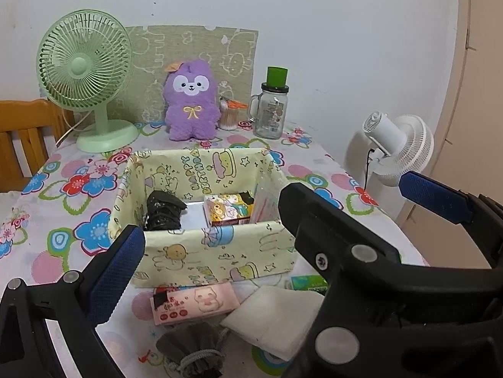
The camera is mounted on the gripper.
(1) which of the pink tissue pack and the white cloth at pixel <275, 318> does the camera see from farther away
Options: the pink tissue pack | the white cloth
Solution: the pink tissue pack
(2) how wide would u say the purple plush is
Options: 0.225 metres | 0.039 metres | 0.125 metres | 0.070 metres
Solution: 0.125 metres
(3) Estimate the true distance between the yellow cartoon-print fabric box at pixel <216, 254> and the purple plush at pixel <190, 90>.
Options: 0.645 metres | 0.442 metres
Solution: 0.442 metres
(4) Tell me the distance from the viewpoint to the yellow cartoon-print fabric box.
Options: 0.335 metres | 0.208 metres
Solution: 0.208 metres
